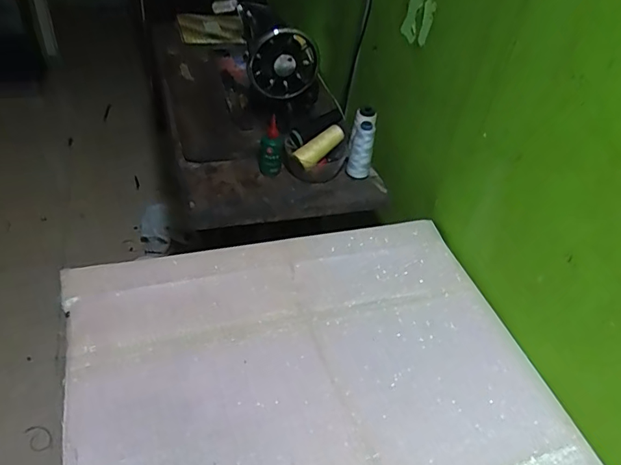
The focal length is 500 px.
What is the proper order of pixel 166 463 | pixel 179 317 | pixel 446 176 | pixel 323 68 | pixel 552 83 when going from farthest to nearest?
pixel 323 68 > pixel 446 176 > pixel 179 317 > pixel 552 83 > pixel 166 463

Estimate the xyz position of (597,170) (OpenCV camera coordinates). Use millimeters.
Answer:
(333, -72, 575)

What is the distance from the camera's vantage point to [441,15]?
873mm

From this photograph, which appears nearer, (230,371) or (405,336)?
(230,371)

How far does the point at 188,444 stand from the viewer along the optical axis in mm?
574

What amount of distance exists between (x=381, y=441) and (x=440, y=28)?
69.7 cm

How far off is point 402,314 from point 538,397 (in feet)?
0.690

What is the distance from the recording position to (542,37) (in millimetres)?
623

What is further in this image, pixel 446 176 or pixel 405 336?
pixel 446 176

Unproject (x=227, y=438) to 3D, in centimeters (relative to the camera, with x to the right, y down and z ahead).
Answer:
(-9.8, 24.1, 58.2)

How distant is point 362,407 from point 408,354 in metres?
0.111

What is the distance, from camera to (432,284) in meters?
0.799

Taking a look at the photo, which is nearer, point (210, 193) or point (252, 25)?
point (210, 193)

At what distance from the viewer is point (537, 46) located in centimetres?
63.4

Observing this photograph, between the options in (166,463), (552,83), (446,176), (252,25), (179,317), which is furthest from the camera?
(252,25)

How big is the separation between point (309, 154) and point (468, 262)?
14.16 inches

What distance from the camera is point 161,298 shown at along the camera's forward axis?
72.1 centimetres

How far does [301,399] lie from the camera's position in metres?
0.627

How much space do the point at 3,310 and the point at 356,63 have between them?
4.552ft

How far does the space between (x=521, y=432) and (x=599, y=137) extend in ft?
1.213

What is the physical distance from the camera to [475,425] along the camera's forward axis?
2.042ft

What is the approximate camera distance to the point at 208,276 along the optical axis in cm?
76.3

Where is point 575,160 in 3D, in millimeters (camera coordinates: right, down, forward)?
(323, -88, 606)
